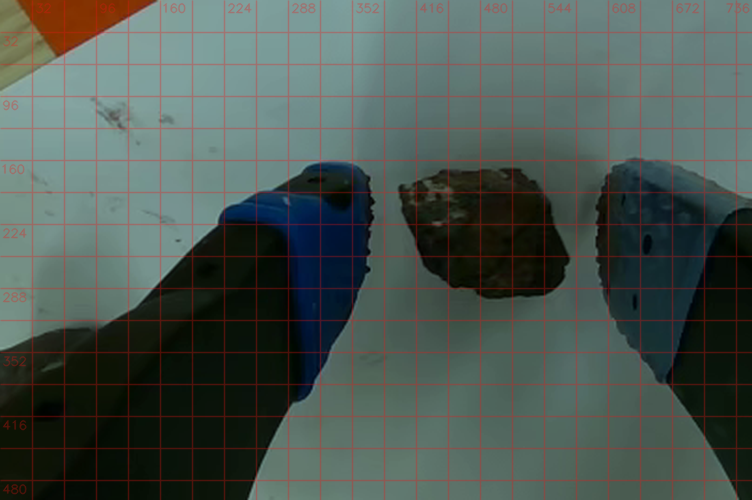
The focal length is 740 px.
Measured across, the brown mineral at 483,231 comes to 2.2 cm.
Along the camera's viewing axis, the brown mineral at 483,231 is 11.4 cm out.
